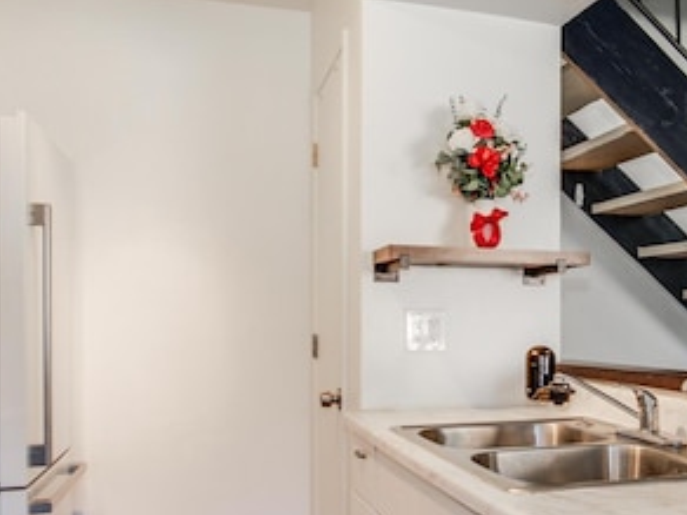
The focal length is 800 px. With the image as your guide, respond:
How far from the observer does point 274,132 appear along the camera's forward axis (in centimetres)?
340

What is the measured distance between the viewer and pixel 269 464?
333 cm

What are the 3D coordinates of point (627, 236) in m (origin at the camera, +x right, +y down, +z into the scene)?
(1.21, -0.09, 3.25)

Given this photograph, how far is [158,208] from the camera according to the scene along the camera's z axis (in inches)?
131

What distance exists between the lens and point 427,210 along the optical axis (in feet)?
7.76

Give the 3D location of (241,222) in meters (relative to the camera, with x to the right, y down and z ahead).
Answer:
(-0.40, -0.14, 3.37)

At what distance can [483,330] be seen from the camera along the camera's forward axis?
7.79 ft

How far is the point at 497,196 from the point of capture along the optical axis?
222cm

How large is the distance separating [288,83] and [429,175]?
1.25 metres

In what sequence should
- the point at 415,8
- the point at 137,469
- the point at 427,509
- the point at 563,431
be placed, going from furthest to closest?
the point at 137,469 → the point at 415,8 → the point at 563,431 → the point at 427,509

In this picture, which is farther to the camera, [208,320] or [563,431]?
[208,320]

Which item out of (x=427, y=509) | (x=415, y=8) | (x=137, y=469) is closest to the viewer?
(x=427, y=509)

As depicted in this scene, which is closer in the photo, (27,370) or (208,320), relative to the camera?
(27,370)

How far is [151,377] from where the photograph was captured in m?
3.29

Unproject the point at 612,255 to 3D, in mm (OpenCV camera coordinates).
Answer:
(1204, -12, 3420)

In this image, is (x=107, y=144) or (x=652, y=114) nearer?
(x=652, y=114)

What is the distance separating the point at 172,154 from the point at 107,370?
88cm

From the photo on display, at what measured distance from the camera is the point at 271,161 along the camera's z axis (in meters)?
3.40

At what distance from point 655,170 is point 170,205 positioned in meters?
2.06

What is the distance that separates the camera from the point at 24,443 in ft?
7.85

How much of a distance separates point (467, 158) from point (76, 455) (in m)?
1.88

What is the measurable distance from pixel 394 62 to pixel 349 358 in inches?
35.6

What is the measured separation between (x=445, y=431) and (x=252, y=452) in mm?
1525
